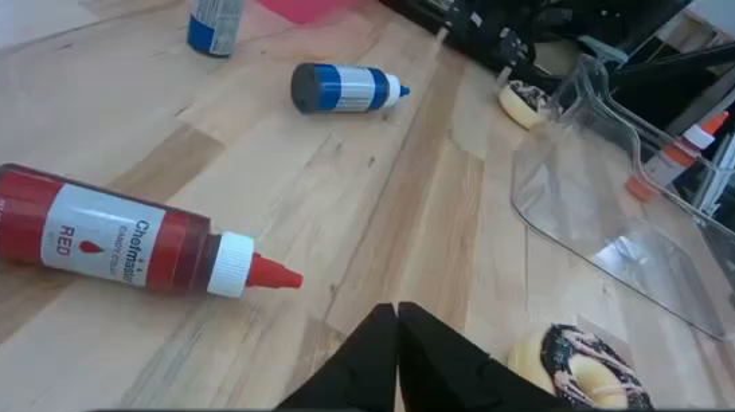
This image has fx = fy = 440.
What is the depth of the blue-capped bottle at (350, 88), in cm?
33.0
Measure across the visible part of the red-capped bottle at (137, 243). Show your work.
True size ≈ 3.3 cm
Endpoints: (128, 283), (148, 201)
Apparent size = √((148 - 128)² + (283 - 201)²) = 84 px
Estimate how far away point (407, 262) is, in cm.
27.0
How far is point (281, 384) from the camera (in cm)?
18.3
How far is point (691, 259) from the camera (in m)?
0.34
